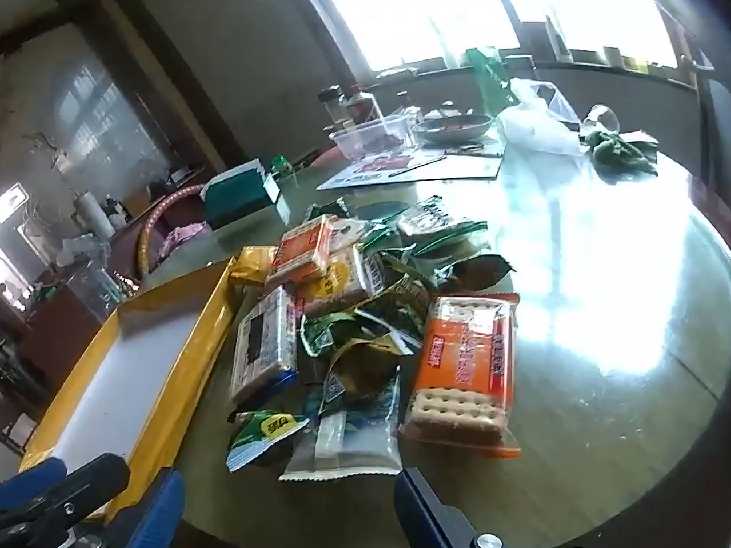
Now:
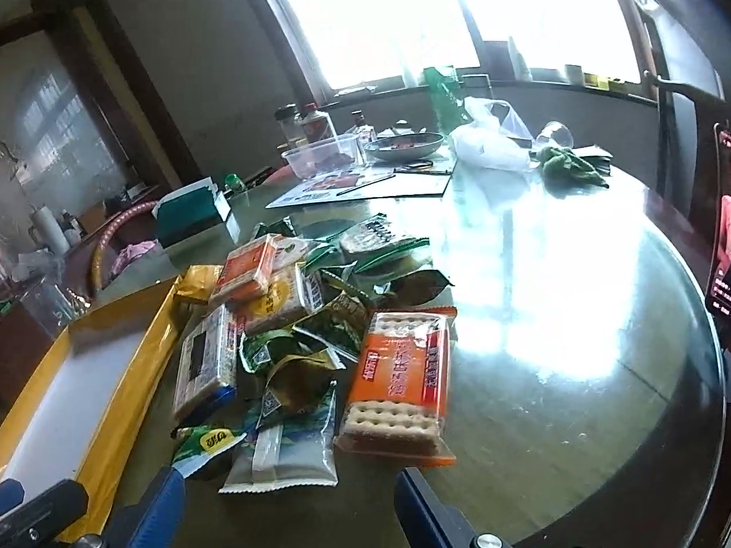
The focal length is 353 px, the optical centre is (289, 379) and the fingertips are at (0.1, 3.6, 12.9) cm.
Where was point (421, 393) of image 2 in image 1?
[488, 381]
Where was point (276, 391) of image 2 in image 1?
[340, 376]
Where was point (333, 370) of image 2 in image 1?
[399, 355]
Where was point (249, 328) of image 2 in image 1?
[309, 311]
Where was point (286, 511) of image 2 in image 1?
[347, 500]
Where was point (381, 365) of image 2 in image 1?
[447, 351]
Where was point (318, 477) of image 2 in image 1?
[382, 466]
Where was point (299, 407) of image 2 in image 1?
[363, 393]
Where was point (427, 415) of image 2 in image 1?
[494, 404]
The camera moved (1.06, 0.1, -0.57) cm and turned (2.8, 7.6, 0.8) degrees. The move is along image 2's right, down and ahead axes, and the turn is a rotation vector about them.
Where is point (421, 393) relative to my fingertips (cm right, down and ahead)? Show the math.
Same point in image 1: (488, 381)
Lens distortion: too large to triangulate
Depth ~ 19.0 cm
Right of the camera ~ 7.5 cm
Down from the camera ~ 0.8 cm
Offset = (right, down, depth) - fingertips = (7.5, 0.8, 19.0) - (0.1, 3.6, 12.9) = (7.4, -2.8, 6.1) cm
Between the fingers? no
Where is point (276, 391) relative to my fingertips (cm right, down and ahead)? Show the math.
Same point in image 1: (340, 376)
Lens distortion: small
Without the rotation = (340, 376) rotated by (-2.8, -7.6, -0.8) degrees = (293, 393)
Shift in x = 293 - 276 = 17 px
Pixels from centre = 293 - 289 = 4 px
Depth = (focal length * move right - pixels from centre * move ahead) / shift = (353 * 1.06 - 4 * (-0.57)) / 17 = (374.18 - (-2.28)) / 17 = 376.46 / 17 = 22.1 cm
Right of the camera = (x - centre x) * depth / focal length = (276 - 289) * 22.1 / 353 = -0.8 cm
Down from the camera = (y - centre y) * depth / focal length = (391 - 379) * 22.1 / 353 = 0.8 cm
Offset = (right, down, depth) - fingertips = (-0.8, 0.8, 22.1) - (0.1, 3.6, 12.9) = (-0.9, -2.8, 9.2) cm
Between the fingers? no
